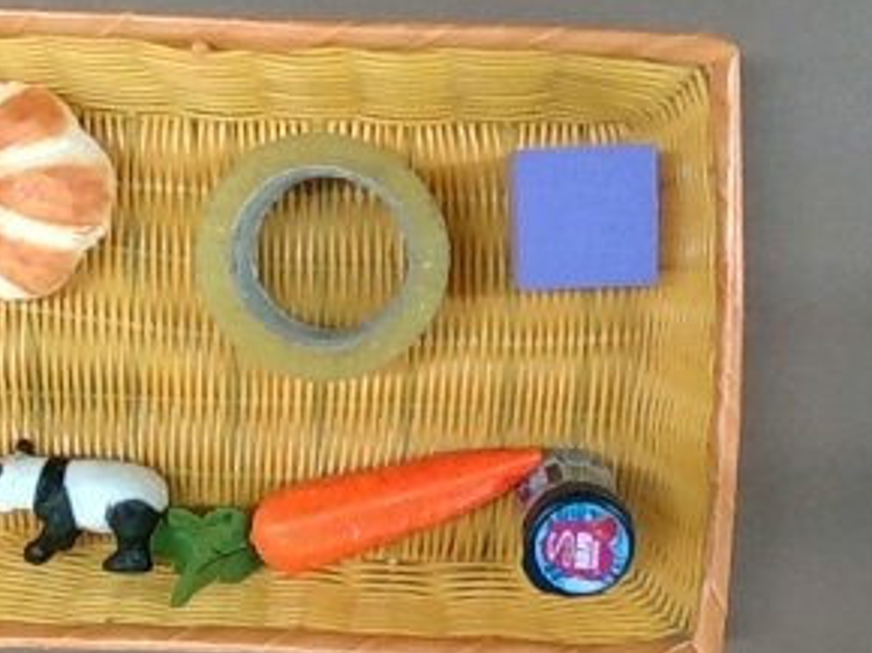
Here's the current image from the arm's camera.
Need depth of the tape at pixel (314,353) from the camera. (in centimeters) Roughly 52.3 centimeters
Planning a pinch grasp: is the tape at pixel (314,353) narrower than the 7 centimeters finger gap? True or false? False
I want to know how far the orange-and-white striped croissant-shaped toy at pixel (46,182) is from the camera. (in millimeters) Roughly 510 millimeters
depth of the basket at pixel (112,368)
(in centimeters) Roughly 57.2 centimeters
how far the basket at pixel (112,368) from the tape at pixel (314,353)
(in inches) Roughly 4.6 inches
